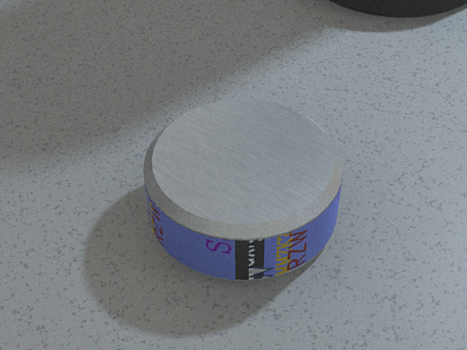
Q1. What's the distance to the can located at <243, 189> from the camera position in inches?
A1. 11.6 in.

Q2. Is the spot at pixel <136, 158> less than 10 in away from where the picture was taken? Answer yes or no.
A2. No.

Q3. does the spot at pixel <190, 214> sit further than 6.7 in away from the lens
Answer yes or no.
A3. Yes.

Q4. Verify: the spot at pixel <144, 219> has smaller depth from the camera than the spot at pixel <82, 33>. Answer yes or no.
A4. Yes.

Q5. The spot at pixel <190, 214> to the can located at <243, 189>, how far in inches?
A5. 1.0 in.

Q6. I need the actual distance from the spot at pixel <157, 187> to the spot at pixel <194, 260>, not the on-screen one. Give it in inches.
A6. 1.3 in.

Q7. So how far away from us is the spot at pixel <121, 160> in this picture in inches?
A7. 14.2 in.

